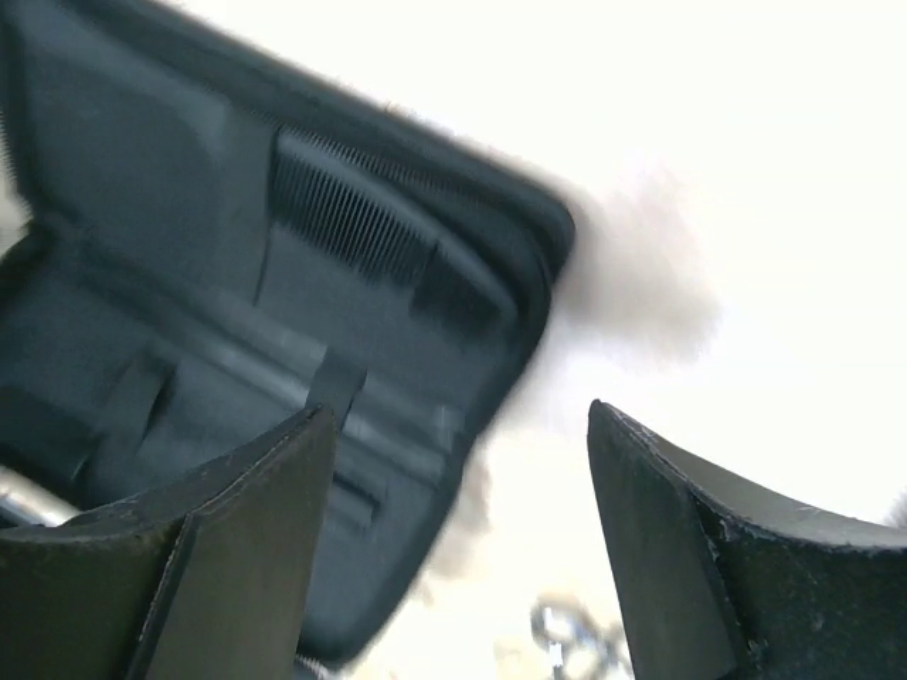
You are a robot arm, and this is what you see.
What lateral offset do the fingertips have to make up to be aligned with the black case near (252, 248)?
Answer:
left: 0.076 m
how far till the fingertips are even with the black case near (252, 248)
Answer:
0.077 m
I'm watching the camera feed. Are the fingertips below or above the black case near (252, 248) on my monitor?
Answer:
below
